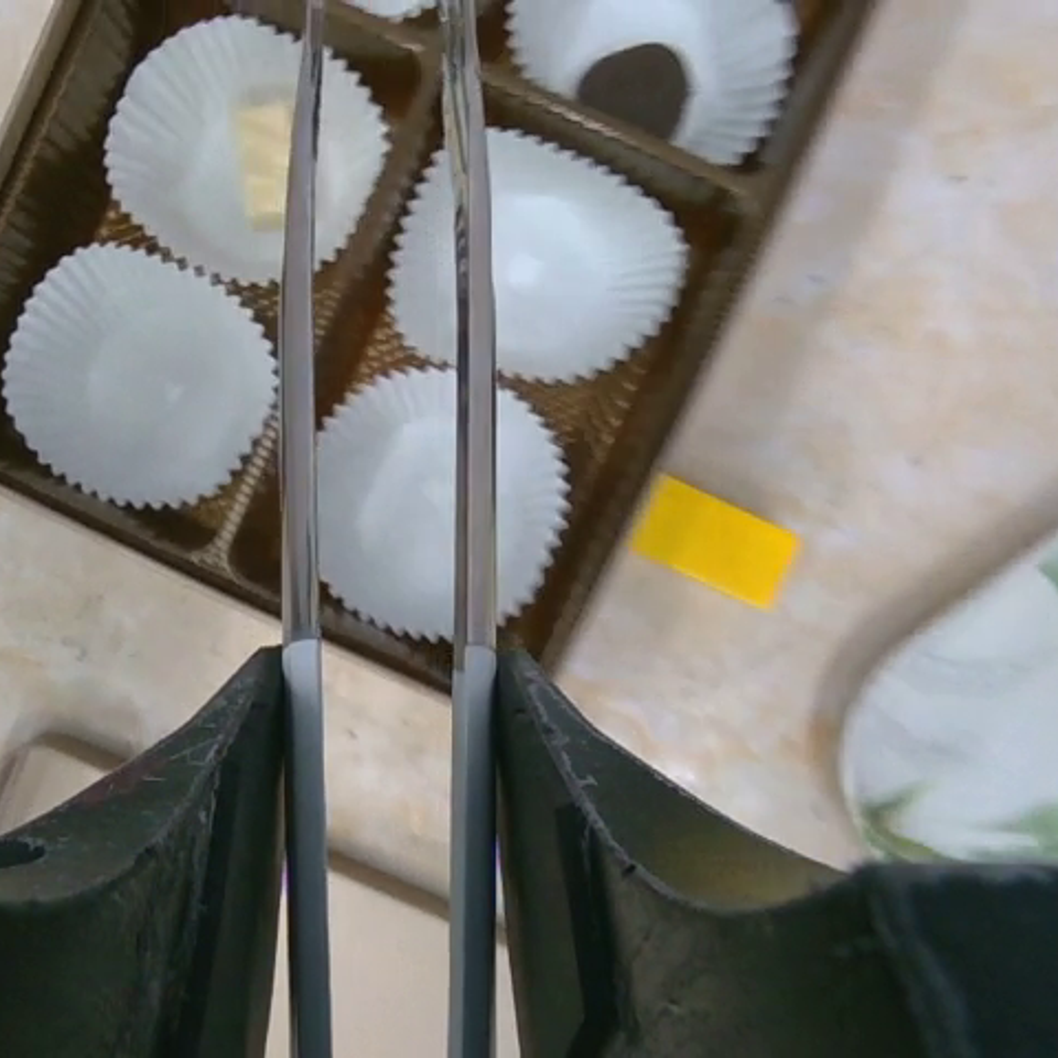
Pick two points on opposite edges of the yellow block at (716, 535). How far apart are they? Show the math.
Real size ≈ 2.5 cm
Endpoints: (696, 580), (731, 504)
Size in pixels = √((731 - 696)² + (580 - 504)²) = 84 px
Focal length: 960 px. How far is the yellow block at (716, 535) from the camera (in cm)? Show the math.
Distance = focal length × real size / size in pixels = 960 × 2.5 / 84 = 28.6 cm
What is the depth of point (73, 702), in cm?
31.6
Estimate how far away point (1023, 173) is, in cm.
30.0
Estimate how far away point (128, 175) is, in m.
0.288
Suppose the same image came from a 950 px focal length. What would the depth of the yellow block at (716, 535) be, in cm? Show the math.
Distance = focal length × real size / size in pixels = 950 × 2.5 / 84 = 28.3 cm
